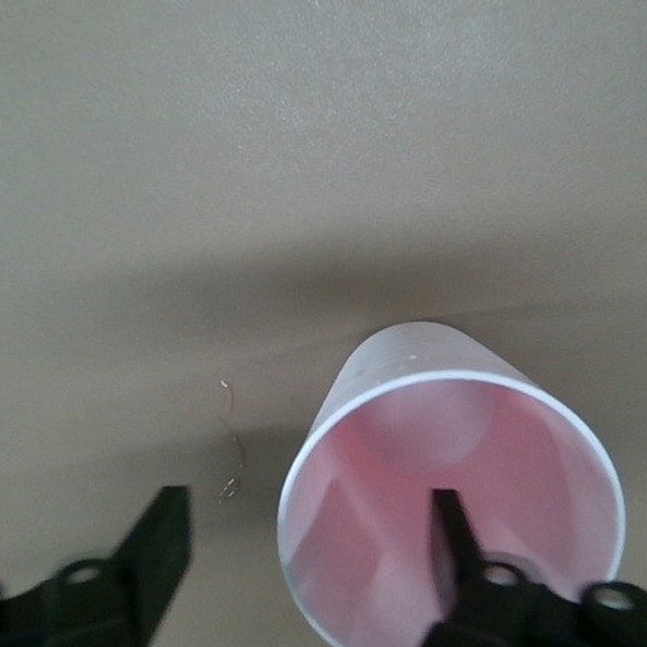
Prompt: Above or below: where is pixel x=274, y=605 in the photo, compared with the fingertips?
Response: Below

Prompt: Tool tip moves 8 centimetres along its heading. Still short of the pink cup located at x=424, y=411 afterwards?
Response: No

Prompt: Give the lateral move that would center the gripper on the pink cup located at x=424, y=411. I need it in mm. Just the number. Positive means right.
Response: 38

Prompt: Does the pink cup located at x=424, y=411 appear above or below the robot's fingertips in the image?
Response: Above

